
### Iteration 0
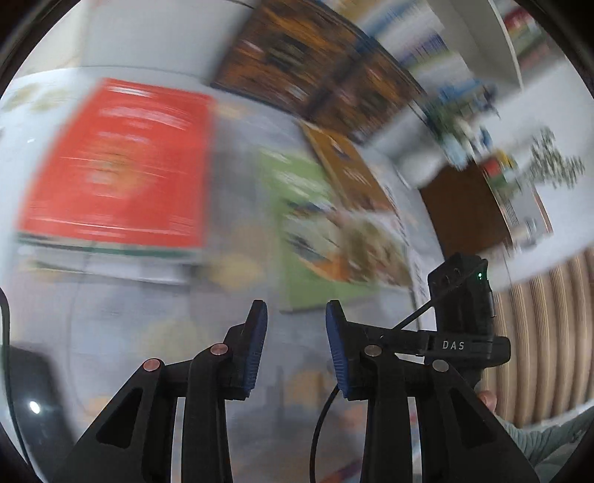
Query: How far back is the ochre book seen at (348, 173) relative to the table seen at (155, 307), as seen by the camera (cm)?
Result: About 22.3 cm.
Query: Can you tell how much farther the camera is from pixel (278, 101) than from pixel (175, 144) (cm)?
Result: About 19.4 cm.
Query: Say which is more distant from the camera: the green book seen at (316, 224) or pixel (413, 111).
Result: Pixel (413, 111).
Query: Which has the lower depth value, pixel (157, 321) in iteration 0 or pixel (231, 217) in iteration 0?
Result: Pixel (157, 321) in iteration 0.

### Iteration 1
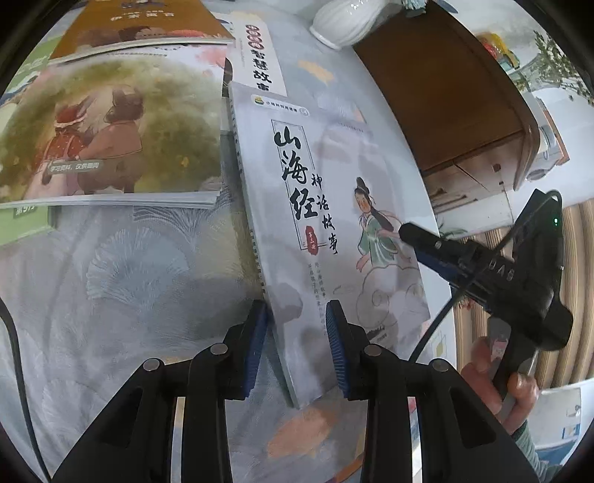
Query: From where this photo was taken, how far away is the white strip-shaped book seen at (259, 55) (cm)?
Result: About 16.7 cm.
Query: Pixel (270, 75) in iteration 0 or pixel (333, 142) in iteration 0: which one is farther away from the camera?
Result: Pixel (333, 142) in iteration 0.

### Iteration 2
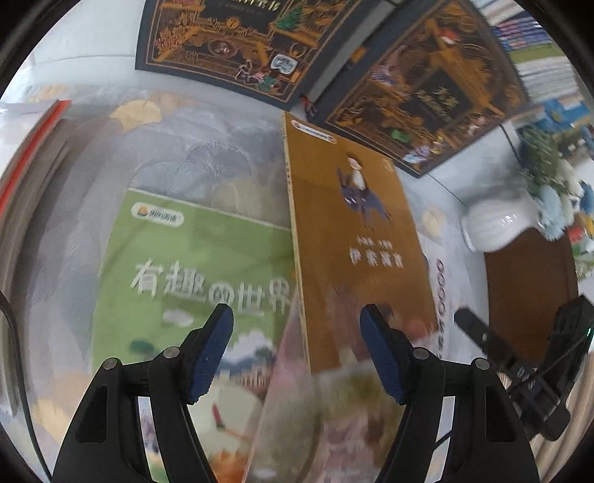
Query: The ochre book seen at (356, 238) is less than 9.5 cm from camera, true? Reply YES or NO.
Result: NO.
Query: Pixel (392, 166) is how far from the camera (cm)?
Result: About 26.1 cm.
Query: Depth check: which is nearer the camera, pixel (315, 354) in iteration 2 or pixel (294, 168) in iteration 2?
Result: Pixel (315, 354) in iteration 2.
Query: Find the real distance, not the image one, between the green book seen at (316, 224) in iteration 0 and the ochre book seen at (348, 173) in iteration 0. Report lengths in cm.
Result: About 14.3 cm.
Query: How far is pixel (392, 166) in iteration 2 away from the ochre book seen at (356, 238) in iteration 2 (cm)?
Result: About 14.4 cm.
